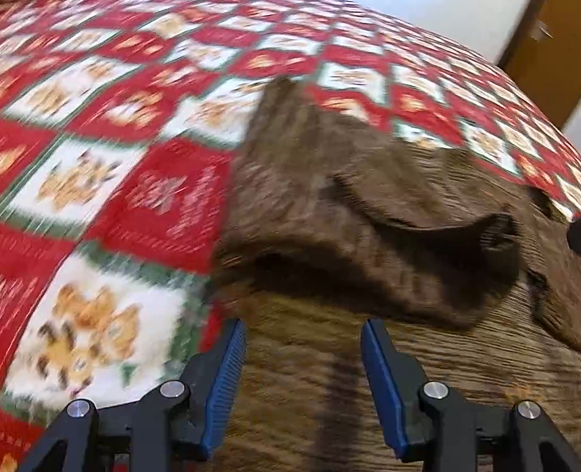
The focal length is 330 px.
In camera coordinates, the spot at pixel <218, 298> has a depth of 14.0 centimeters.
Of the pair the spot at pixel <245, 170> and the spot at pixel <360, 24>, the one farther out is the spot at pixel <360, 24>.
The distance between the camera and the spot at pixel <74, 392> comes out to 9.7 centimeters.
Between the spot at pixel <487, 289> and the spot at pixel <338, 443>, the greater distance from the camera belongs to the spot at pixel <487, 289>.
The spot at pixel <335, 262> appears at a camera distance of 13.6 centimeters.
